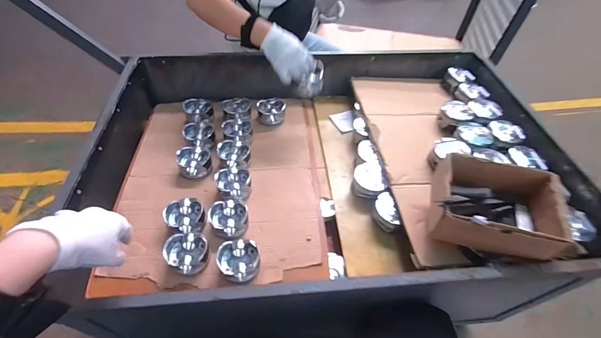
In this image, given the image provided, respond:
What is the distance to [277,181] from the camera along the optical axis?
2.618 ft

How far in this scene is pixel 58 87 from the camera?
5.260ft

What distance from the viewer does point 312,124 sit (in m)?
0.920

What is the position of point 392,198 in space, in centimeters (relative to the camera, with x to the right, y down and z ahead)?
(21.5, 7.0, 69.9)

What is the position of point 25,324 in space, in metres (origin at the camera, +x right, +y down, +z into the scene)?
(-0.266, 0.150, 0.284)

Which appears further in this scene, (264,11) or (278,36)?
(264,11)

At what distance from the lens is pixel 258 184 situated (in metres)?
0.792

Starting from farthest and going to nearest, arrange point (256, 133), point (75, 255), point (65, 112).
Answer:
point (65, 112) > point (256, 133) > point (75, 255)

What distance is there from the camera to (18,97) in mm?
1528

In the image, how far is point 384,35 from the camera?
2.006 metres

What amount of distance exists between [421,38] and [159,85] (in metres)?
1.735

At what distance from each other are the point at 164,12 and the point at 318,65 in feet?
5.497

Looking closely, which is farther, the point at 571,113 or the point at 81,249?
the point at 571,113

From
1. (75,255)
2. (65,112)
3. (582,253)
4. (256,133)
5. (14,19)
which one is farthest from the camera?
(65,112)

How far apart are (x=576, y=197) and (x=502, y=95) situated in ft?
1.085

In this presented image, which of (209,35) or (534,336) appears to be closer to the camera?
(534,336)

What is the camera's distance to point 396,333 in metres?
0.661

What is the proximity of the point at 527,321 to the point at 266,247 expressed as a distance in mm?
1460

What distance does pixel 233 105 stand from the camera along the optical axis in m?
0.914

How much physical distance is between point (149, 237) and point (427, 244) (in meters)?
0.611

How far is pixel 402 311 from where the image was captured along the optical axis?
26.28 inches

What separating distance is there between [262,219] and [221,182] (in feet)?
0.450

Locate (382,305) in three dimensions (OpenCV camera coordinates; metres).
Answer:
(0.190, 0.318, 0.694)
